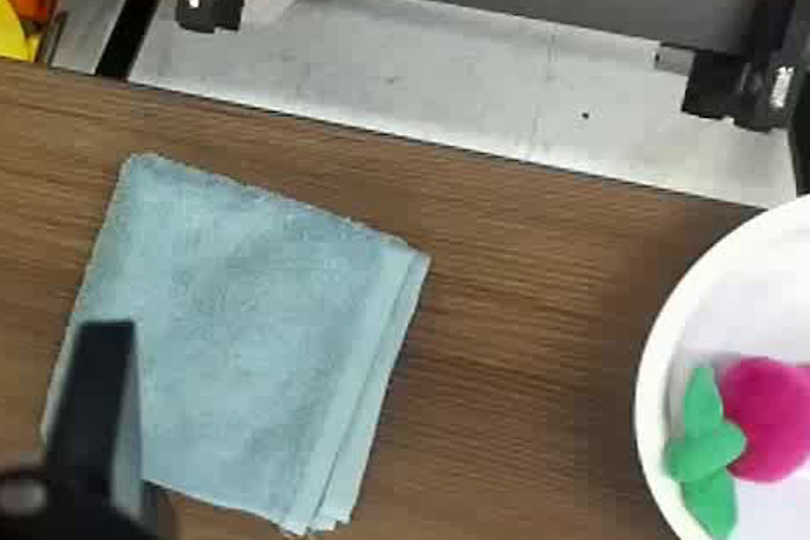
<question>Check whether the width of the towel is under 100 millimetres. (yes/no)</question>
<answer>No</answer>
